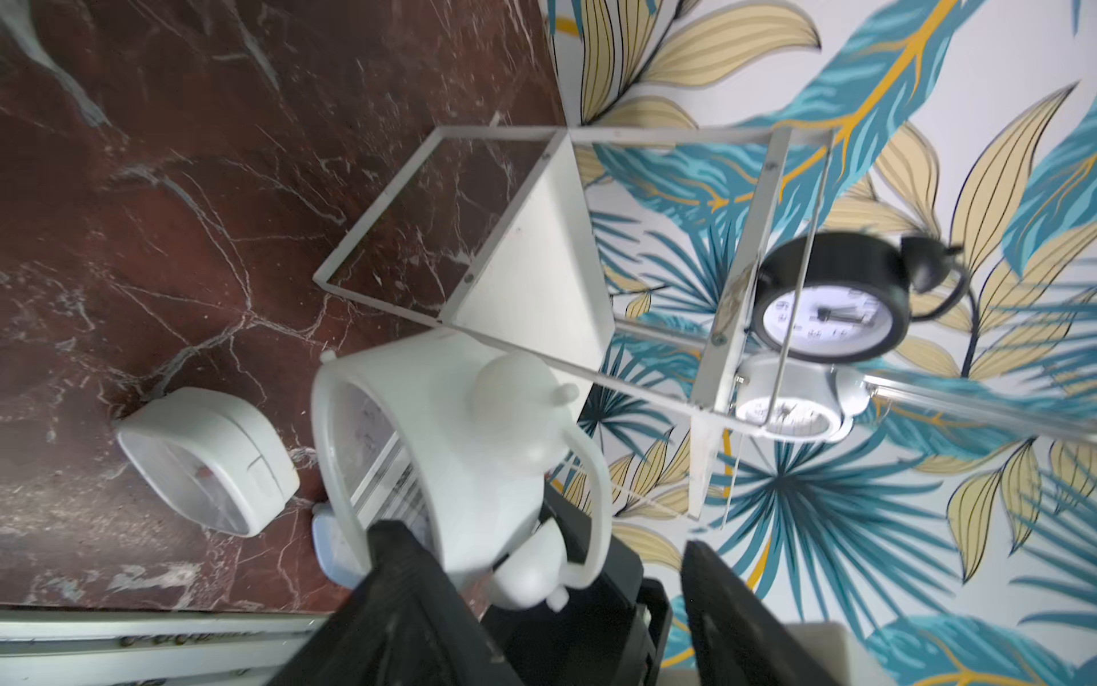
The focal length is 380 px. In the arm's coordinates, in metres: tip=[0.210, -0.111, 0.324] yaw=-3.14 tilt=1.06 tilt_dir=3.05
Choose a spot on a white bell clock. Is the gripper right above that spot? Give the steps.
White bell clock: at (464, 427)
Where the gripper would land: (460, 508)
Gap right in the picture ~ 0.014 m
Gap up in the picture ~ 0.013 m
Picture right, in the arm's axes = (cos(yaw), sin(yaw)) = (cos(-3.14), sin(-3.14)) = (-1.000, -0.002)
Picture up, in the arm's axes = (-sin(yaw), cos(yaw)) = (0.002, -1.000)
Move = gap right * picture right + gap up * picture up = 0.014 * (-1.000, -0.002) + 0.013 * (0.002, -1.000) = (-0.014, -0.013) m
Goal = tip + move = (0.210, -0.111) + (-0.014, -0.013) = (0.196, -0.124) m
Distance to move = sqrt((-0.014)**2 + (-0.013)**2) = 0.019 m
Lined up (within 0.02 m)? 0.019 < 0.02, so yes
